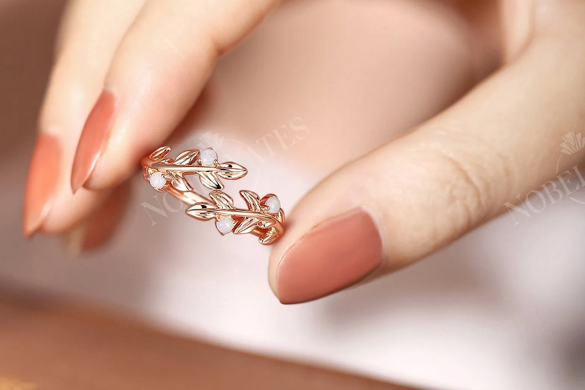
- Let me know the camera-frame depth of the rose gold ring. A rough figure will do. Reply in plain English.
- Roughly 15 cm.
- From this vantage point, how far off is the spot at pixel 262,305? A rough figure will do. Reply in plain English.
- Close to 22 cm.
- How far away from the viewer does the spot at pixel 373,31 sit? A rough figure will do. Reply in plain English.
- About 22 cm.
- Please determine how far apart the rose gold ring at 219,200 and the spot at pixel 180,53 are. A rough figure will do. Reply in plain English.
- The distance is about 2 cm.
